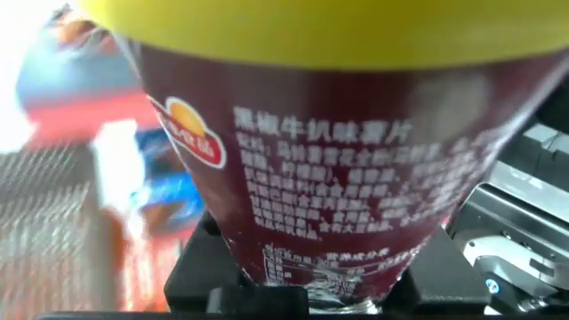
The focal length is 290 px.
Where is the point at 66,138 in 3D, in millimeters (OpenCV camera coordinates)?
(-249, -29, 334)

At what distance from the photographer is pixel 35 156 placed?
1.103 feet

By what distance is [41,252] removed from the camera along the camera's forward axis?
336 millimetres

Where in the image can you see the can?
[338, 133]

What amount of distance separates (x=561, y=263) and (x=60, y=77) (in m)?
0.630

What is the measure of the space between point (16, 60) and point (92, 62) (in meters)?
0.073

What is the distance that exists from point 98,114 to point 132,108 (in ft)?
0.118

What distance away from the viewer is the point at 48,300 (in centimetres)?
31.7

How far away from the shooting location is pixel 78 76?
0.316 metres

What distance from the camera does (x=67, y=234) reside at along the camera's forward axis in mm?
349

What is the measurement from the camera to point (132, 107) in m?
0.333

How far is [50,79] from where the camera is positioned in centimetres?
31.0

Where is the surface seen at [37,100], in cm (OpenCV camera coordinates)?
(-25.5, -6.6, 30.2)

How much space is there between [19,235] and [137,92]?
219 millimetres

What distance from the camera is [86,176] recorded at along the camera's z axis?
1.220ft
